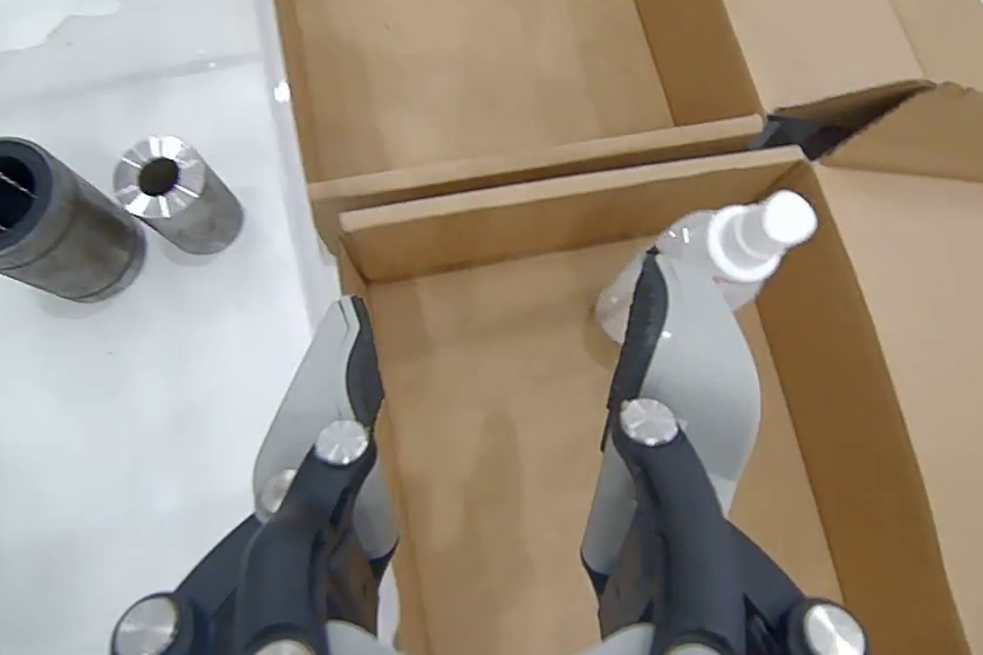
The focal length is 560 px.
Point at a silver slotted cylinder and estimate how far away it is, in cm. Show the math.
Pixel: (166, 186)
Endpoints: (148, 226), (208, 166)
Span in the image = sqrt((208 - 148)^2 + (226 - 166)^2) = 85 px
Real span ≈ 3.5 cm
Depth = focal length * real span / span in the image = 560 * 3.5 / 85 = 23.1 cm
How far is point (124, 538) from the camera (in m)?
0.25
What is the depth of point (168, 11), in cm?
26.2
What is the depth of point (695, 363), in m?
0.10
